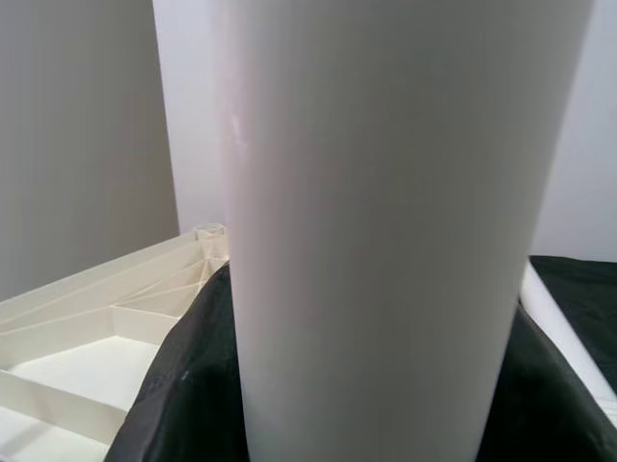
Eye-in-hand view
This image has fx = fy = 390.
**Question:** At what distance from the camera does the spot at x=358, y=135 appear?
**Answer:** The spot at x=358, y=135 sits about 5 cm away.

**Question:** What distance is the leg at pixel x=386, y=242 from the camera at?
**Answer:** It's about 5 cm away.

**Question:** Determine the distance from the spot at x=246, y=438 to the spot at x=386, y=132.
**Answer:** I'd say 5 cm.

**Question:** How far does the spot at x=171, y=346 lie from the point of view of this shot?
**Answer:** 6 cm or so.

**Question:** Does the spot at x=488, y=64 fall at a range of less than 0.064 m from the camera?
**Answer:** Yes.

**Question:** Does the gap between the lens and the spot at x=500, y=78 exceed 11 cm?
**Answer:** No.

